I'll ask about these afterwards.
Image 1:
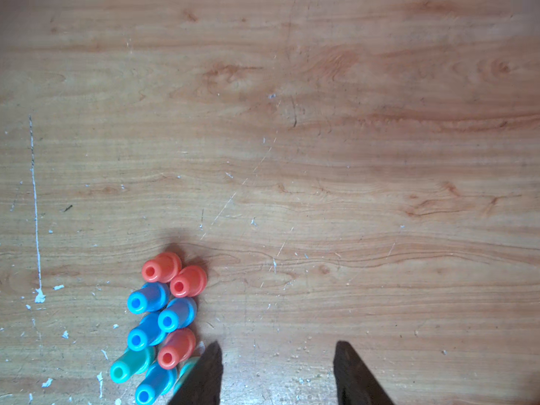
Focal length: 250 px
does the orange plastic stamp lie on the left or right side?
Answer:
left
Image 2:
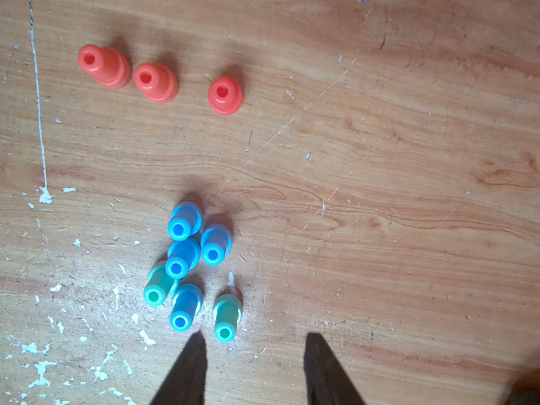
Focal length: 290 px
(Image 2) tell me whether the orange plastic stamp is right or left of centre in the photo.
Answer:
left
